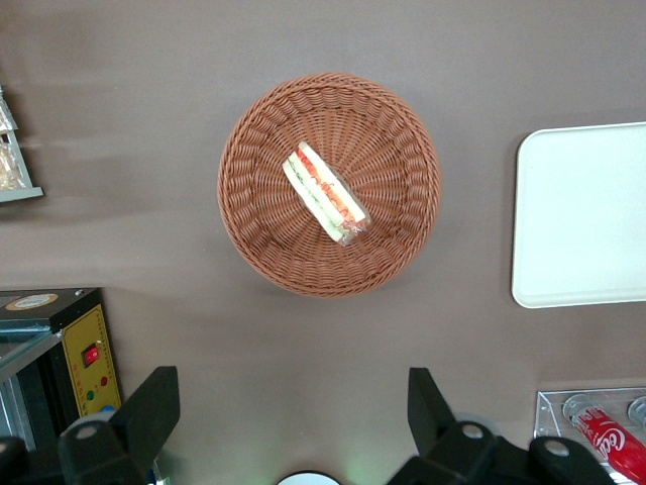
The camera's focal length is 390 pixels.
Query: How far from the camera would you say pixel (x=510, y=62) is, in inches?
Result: 20.7 inches
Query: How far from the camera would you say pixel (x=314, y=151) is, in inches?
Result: 21.3 inches
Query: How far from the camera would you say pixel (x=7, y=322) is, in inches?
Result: 19.7 inches
